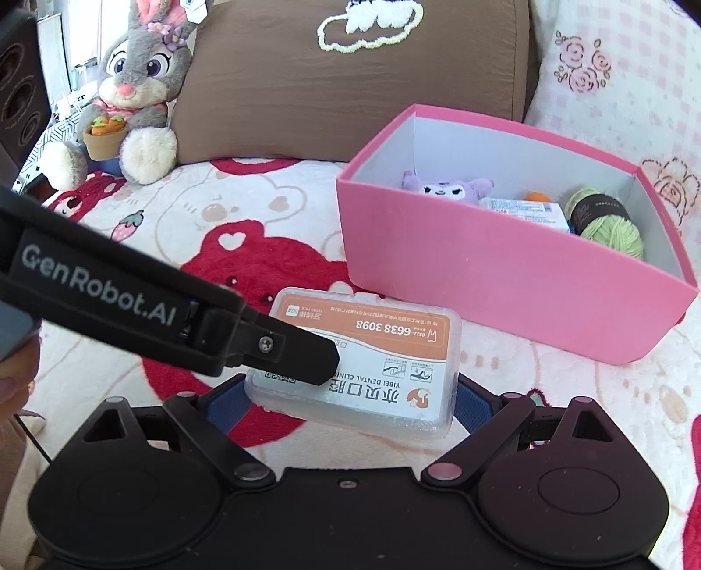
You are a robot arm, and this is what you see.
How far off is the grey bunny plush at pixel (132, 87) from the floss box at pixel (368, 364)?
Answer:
Estimated: 63.1 cm.
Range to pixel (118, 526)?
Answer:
Roughly 3.4 cm from the viewpoint.
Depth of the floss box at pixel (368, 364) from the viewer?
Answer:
I'd say 12.2 cm.
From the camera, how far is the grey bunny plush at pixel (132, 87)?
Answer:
39.4 cm, roughly.
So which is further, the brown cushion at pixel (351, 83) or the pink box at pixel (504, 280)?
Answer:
I think the brown cushion.
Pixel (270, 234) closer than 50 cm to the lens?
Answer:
Yep.
